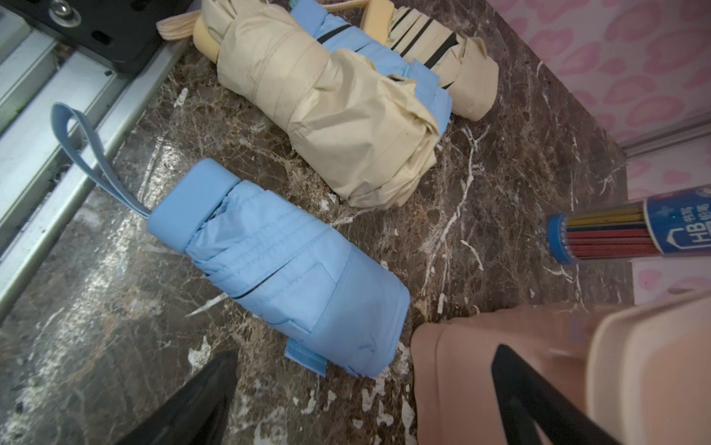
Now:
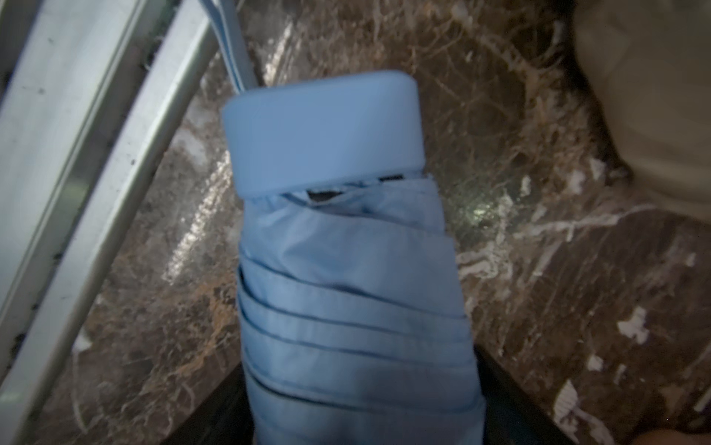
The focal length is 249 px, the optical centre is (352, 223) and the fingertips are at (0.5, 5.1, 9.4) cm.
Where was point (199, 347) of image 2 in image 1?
[90, 353]
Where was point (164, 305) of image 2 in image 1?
[60, 326]
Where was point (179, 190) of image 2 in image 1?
[78, 244]
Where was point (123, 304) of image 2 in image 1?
[21, 332]
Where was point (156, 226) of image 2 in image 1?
[58, 269]
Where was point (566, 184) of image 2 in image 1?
[320, 206]
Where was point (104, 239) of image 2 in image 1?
[11, 284]
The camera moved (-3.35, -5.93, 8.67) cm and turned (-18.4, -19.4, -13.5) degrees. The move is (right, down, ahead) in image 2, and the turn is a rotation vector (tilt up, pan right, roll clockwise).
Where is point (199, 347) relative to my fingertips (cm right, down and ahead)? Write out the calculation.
In image 1: (90, 353)
Lens distortion: small
With the camera's turn undone = (90, 353) rotated by (18.4, 19.4, 13.5) degrees = (226, 209)
Disparity in y = 209 − 347 = -138 px
Pixels from centre = 209 − 223 = -14 px
Depth = (focal length × move down − pixels from centre × move ahead) / disparity = (249 × (-5.93) − (-14) × 8.67) / (-138) = (-1476.57 − (-121.38)) / (-138) = -1355.19 / (-138) = 9.8 cm
Right of the camera ≈ -6.1 cm
Down from the camera ≈ 4.6 cm
Offset = (right, down, depth) − fingertips = (-6.1, 4.6, 9.8) − (0.5, 5.1, 9.4) = (-6.6, -0.5, 0.4) cm
Between the fingers? no
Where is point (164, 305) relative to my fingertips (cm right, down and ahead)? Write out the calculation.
In image 1: (60, 326)
Lens distortion: small
With the camera's turn undone = (60, 326) rotated by (18.4, 19.4, 13.5) degrees = (209, 184)
Disparity in y = 184 − 305 = -121 px
Pixels from centre = 184 − 223 = -39 px
Depth = (focal length × move down − pixels from centre × move ahead) / disparity = (249 × (-5.93) − (-39) × 8.67) / (-121) = (-1476.57 − (-338.13)) / (-121) = -1138.44 / (-121) = 9.4 cm
Right of the camera ≈ -7.2 cm
Down from the camera ≈ 2.9 cm
Offset = (right, down, depth) − fingertips = (-7.2, 2.9, 9.4) − (0.5, 5.1, 9.4) = (-7.7, -2.2, 0.0) cm
Between the fingers? no
